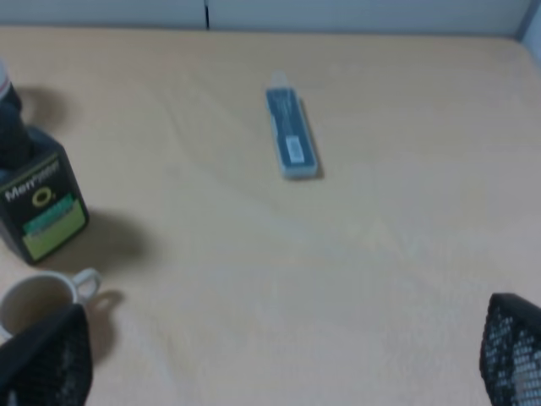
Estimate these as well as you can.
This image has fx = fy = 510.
[request] right of the claw: the grey-blue case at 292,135?
[reply] yep
[request] How much further along its pointing direction must the tool tip go to reach the level of the grey-blue case?
[reply] 40.0 cm ahead.
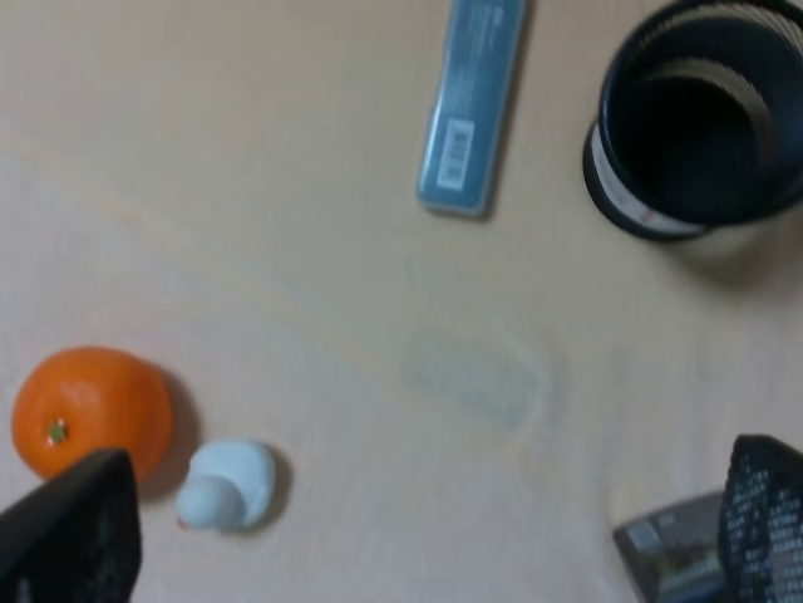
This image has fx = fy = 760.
[request] right of the claw: the case?
[reply] yep
[request] How much further along its pointing direction must the tool tip go to reach the level of the case?
[reply] 27.4 cm ahead.
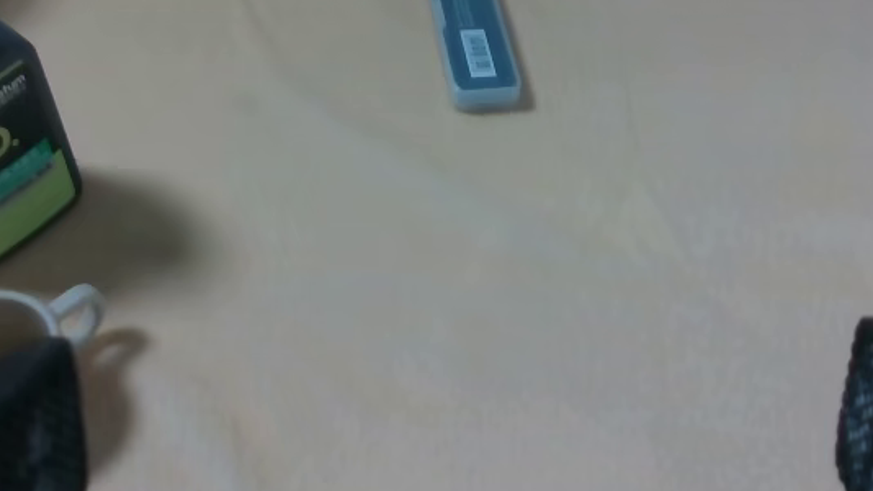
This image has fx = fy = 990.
[request] right of the claw: the case?
[reply] yep
[request] How much further along its pointing direction must the tool tip go to reach the level of the case?
[reply] 40.5 cm ahead.
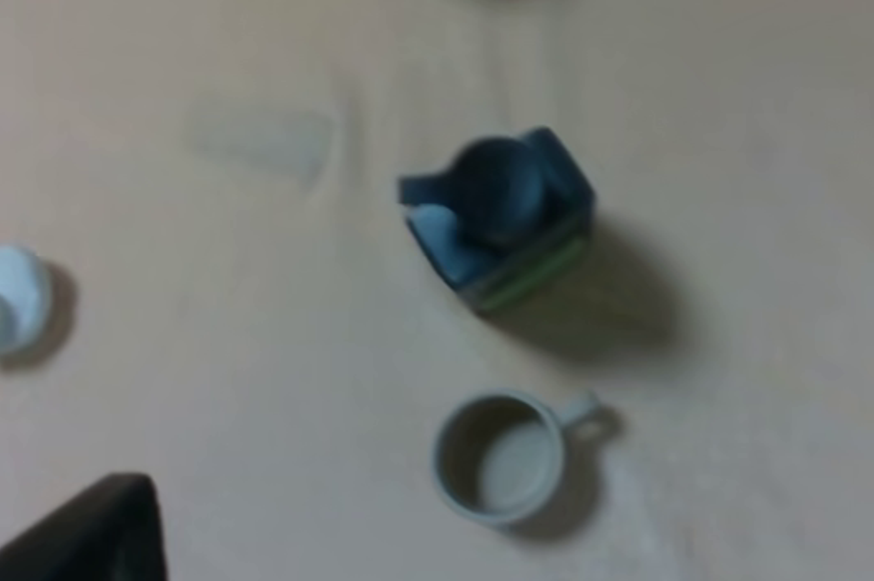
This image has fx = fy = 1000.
[request] How much further along its pointing direction must the tool tip go to reach the level of the cup at 501,457?
[reply] 27.1 cm ahead.
